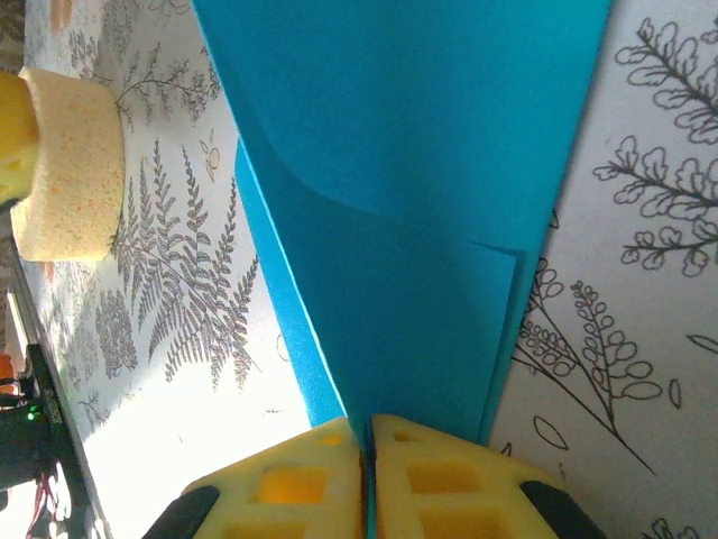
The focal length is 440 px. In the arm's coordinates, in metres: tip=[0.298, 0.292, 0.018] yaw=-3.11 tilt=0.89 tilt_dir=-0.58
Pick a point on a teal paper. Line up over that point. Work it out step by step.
Teal paper: at (424, 115)
Spot straight below the gripper: (390, 428)
Error right in the picture ≈ 0.017 m
Error up in the picture ≈ 0.063 m
Picture right, in the arm's axes = (cos(yaw), sin(yaw)) = (cos(-3.11), sin(-3.11)) = (-1.000, -0.032)
Picture up, in the arm's axes = (-sin(yaw), cos(yaw)) = (0.032, -1.000)
Move = error right · picture right + error up · picture up = 0.017 · (-1.000, -0.032) + 0.063 · (0.032, -1.000) = (-0.015, -0.064) m
New position = tip + move = (0.298, 0.292) + (-0.015, -0.064) = (0.283, 0.228) m
Distance to move = √((-0.015)² + (-0.064)²) = 0.066 m
Lined up to begin with (within 0.02 m)? 0.066 ≥ 0.02, so no
